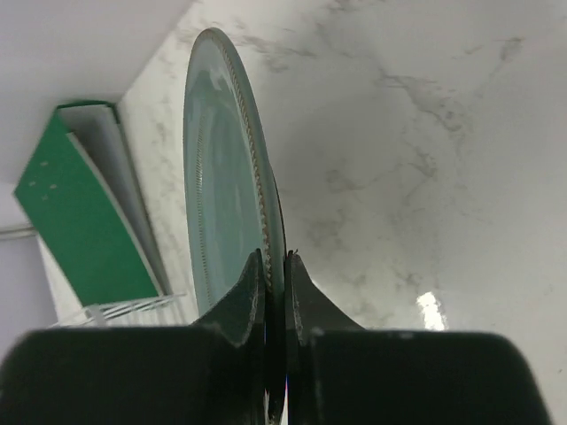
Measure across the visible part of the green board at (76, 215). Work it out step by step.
Physical size ≈ 25.3 cm
Edge pixels: (36, 150), (128, 299)
Size in pixels = sqrt((128 - 36)^2 + (299 - 150)^2) = 175 px
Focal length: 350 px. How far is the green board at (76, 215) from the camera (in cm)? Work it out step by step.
Depth = focal length * physical size / size in pixels = 350 * 25.3 / 175 = 50.6 cm
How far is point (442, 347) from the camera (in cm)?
3.3
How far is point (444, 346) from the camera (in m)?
0.033
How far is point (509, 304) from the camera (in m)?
0.199
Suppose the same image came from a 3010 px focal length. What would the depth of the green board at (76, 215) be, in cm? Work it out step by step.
Depth = focal length * physical size / size in pixels = 3010 * 25.3 / 175 = 435.2 cm
